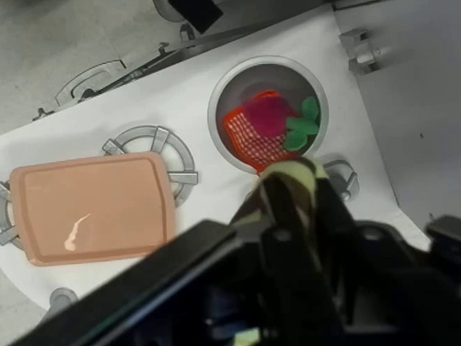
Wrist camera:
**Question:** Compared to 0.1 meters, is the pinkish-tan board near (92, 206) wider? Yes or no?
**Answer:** yes

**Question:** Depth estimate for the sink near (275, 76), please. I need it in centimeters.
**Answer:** ~69.7 centimeters

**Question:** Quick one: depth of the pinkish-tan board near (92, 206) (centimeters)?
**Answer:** ~72.5 centimeters

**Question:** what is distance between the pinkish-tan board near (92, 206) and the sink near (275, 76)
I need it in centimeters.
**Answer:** ~31.3 centimeters

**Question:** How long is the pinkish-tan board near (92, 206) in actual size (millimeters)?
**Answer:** ~235 millimeters

